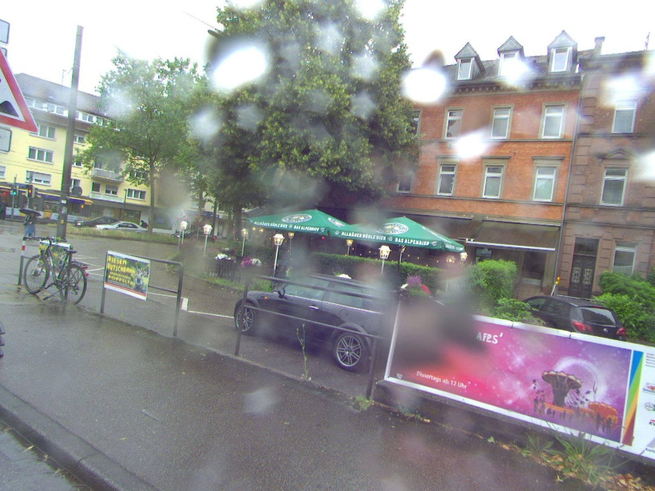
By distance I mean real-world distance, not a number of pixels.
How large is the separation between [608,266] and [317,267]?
15.2m

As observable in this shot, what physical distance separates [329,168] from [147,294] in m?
13.8

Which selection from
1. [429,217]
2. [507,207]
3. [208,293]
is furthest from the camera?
[429,217]

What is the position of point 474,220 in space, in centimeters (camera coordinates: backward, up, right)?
(-2367, 141, 870)

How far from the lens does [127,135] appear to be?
3382cm

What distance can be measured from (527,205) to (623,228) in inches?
186

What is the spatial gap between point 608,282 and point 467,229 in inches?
311

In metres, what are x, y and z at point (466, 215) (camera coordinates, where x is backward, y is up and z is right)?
(-24.46, 1.74, 8.51)

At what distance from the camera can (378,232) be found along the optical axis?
544 inches

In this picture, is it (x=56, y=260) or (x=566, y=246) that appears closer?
(x=56, y=260)

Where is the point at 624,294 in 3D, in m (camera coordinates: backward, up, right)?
(-15.17, -1.82, 11.50)

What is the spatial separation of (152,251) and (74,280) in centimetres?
2104

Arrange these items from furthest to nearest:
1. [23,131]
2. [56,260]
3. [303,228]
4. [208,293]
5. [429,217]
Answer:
[429,217] → [303,228] → [208,293] → [56,260] → [23,131]

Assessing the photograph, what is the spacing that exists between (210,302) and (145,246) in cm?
2168

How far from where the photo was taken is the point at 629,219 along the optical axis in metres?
20.2

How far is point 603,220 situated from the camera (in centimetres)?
2074

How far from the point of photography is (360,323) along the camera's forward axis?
6.37 metres

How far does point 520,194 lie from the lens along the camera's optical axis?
75.5 ft

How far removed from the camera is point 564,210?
21.7m

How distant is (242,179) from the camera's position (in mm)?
22387

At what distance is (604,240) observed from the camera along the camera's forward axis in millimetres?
20638

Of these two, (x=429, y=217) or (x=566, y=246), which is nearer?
(x=566, y=246)

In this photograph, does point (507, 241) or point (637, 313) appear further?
point (507, 241)
